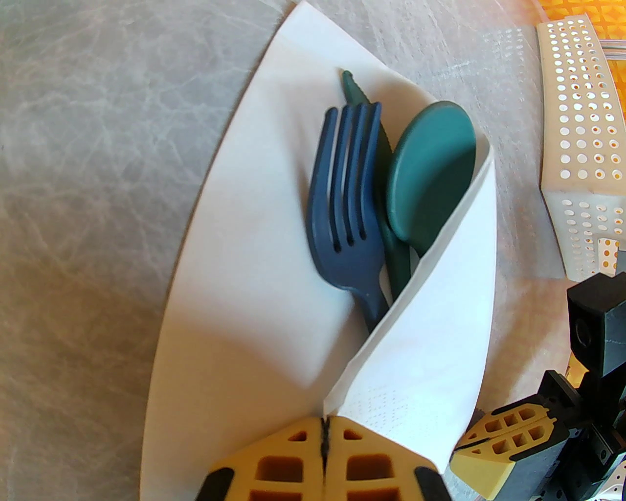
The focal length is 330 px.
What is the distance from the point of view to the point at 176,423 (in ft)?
0.216

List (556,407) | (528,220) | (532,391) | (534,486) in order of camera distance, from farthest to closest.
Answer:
1. (532,391)
2. (528,220)
3. (556,407)
4. (534,486)

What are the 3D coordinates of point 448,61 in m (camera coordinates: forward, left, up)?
(0.115, -0.059, 0.089)

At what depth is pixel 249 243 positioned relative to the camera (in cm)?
7.3

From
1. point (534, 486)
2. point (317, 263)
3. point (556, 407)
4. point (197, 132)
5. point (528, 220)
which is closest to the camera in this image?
point (197, 132)

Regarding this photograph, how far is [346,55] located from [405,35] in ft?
0.126

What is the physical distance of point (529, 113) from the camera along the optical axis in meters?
0.186

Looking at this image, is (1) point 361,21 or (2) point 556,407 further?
(2) point 556,407

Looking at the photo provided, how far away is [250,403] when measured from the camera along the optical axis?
77 millimetres

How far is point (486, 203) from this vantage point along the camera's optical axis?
0.098 metres

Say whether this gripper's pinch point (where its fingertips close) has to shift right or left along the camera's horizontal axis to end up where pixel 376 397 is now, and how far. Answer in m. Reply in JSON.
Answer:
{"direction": "right", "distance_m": 0.024}

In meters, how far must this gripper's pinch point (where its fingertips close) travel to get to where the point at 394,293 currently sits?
0.047

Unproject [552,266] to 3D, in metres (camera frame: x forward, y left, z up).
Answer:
(0.246, -0.224, -0.005)

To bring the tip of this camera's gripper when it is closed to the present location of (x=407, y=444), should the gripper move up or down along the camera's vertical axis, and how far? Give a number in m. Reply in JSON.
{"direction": "down", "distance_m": 0.027}

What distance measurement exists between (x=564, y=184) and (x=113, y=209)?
257 mm

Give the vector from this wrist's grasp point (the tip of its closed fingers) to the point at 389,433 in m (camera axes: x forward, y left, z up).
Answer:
(0.012, -0.032, -0.015)

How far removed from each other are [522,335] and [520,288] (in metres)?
0.046

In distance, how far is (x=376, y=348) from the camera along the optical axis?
9.1cm

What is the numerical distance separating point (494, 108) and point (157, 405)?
0.195 meters

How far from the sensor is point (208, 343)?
0.070 m

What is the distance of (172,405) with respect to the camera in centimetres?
6.5

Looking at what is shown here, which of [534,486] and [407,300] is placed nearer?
[407,300]

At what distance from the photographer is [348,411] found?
0.296ft

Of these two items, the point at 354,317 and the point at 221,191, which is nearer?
the point at 221,191

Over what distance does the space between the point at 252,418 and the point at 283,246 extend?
0.150ft

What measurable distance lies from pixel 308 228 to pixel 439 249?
1.62 inches

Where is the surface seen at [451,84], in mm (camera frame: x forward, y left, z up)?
(117, -59, 77)
